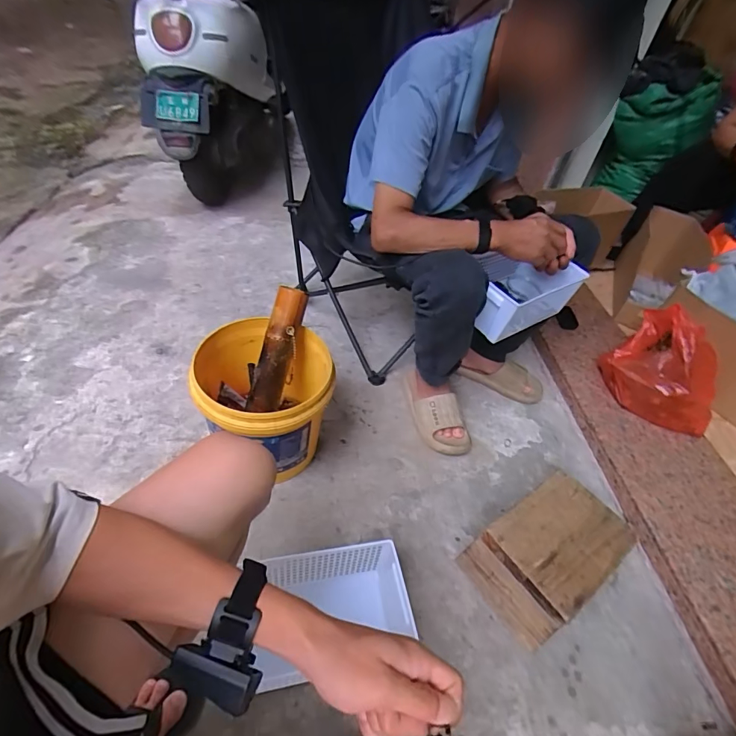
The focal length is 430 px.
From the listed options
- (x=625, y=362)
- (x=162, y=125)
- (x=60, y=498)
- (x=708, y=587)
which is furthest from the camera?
(x=162, y=125)

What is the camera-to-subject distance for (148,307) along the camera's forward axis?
1.159 m

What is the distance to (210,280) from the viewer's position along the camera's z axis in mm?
1294

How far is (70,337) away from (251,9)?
961 mm

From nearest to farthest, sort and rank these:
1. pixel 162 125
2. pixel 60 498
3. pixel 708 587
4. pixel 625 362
pixel 60 498, pixel 708 587, pixel 625 362, pixel 162 125

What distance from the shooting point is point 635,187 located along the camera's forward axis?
5.739 feet

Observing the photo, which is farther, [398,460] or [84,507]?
[398,460]

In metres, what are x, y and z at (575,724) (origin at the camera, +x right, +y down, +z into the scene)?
(0.323, 0.553, 0.667)

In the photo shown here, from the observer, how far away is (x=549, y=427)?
1097 mm

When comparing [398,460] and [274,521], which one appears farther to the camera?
[398,460]

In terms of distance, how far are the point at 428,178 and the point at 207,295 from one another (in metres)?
0.711

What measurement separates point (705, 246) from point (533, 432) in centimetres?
110.5

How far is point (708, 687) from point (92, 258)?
5.578ft

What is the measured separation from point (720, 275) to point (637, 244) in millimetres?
400

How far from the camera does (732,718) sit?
0.666 metres

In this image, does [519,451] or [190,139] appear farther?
[190,139]

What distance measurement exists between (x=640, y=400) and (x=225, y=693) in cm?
105.2

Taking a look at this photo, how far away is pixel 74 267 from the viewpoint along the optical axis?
121.8cm

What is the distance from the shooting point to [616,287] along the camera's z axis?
1543mm

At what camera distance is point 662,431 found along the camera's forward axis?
1029 mm

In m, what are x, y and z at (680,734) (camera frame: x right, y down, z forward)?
(0.486, 0.571, 0.669)

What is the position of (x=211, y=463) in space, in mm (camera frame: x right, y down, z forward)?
(-161, 98, 443)

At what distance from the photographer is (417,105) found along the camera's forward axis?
30.01 inches
